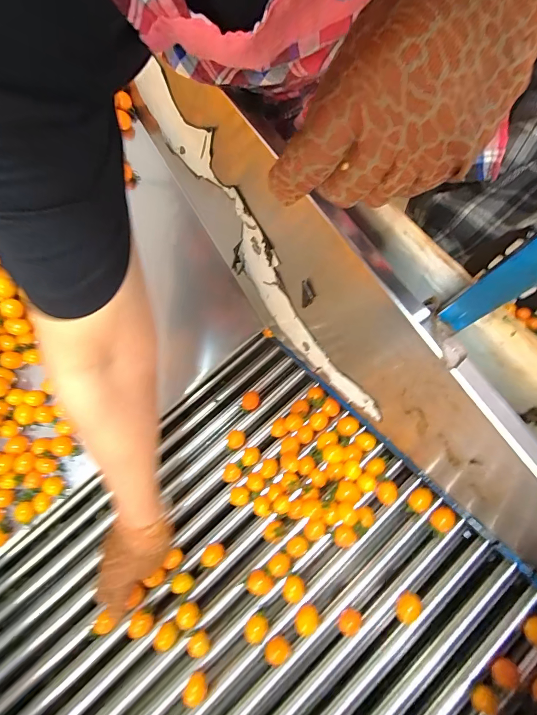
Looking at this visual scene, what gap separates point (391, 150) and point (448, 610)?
467 mm

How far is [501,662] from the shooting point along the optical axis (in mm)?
359

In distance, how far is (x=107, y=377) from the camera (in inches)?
10.12

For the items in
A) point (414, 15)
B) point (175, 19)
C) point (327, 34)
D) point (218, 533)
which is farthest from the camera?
point (218, 533)

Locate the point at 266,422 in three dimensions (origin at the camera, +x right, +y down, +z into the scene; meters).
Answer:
(-0.002, 0.098, 0.529)

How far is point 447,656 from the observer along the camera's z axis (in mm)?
371

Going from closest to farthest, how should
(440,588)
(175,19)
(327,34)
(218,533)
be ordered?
(175,19)
(327,34)
(440,588)
(218,533)

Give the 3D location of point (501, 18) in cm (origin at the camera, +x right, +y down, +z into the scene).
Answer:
(8.3, -12.1, 12.5)

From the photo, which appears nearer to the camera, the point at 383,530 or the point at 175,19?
the point at 175,19

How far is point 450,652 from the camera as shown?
1.221 ft

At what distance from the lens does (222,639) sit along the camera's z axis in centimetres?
41.3

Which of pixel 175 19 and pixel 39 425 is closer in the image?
pixel 175 19

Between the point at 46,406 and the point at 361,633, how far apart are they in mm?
481

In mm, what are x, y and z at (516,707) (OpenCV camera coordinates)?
(240, 339, 339)

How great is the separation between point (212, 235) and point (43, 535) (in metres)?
0.511

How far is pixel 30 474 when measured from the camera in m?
0.461

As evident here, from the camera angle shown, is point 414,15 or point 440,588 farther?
point 440,588

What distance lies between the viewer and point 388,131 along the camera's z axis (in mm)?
139

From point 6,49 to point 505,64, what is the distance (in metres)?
0.179

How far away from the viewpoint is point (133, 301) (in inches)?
9.06

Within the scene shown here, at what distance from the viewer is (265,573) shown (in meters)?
0.433

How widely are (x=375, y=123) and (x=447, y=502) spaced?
0.438m

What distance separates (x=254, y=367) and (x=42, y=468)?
32.7 centimetres
